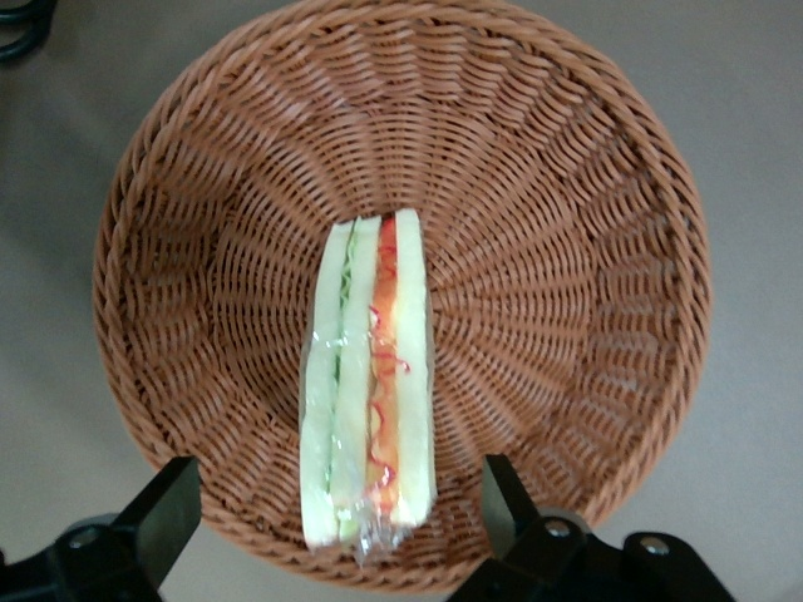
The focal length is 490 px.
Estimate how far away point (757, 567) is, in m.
0.313
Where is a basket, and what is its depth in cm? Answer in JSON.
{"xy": [563, 251], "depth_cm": 26.2}
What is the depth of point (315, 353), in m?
0.207
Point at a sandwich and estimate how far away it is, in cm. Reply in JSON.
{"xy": [370, 378], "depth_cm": 19.6}
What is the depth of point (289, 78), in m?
0.230
